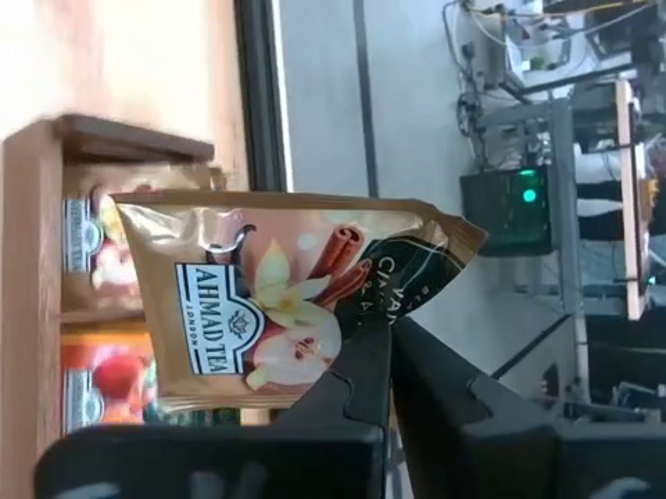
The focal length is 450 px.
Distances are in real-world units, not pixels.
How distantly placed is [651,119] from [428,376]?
309.1 centimetres

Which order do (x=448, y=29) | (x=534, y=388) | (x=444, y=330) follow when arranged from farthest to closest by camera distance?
(x=534, y=388) → (x=448, y=29) → (x=444, y=330)

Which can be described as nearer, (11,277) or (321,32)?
(11,277)

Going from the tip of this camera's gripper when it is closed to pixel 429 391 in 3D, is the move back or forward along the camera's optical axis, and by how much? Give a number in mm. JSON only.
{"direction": "back", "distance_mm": 38}

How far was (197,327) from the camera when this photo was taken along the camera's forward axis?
10.9 cm

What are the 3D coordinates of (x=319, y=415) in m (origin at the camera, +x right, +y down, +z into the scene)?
(-0.002, 0.022, 0.061)

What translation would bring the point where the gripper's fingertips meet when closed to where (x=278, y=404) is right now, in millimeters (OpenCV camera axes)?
(-28, 22, 10)

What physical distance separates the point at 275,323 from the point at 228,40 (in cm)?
27.8

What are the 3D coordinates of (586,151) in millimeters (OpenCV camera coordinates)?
(1450, -559, 2531)

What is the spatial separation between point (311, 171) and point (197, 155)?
1.455 meters

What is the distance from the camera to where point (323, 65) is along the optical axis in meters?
1.753

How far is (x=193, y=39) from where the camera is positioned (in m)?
0.302

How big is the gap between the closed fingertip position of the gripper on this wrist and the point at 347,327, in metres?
0.010

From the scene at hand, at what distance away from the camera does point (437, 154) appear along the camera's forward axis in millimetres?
2402

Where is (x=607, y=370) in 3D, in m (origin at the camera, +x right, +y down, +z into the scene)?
(2.164, 0.958, 3.476)

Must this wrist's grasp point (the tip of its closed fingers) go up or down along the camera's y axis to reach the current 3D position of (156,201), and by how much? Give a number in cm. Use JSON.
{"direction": "up", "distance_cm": 2.9}

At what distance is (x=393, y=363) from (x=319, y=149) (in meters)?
1.673

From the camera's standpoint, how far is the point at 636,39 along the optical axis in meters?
2.568

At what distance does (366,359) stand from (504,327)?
9.976ft

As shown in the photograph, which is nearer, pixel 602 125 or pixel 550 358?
pixel 602 125

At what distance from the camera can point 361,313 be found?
0.108 metres

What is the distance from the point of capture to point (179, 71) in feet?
0.968

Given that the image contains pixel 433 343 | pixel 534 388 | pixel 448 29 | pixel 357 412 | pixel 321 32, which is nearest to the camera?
pixel 357 412

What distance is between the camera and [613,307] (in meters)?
2.456

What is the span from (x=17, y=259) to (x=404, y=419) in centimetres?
20.4

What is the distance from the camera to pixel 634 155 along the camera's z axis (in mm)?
2255

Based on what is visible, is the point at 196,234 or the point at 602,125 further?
the point at 602,125
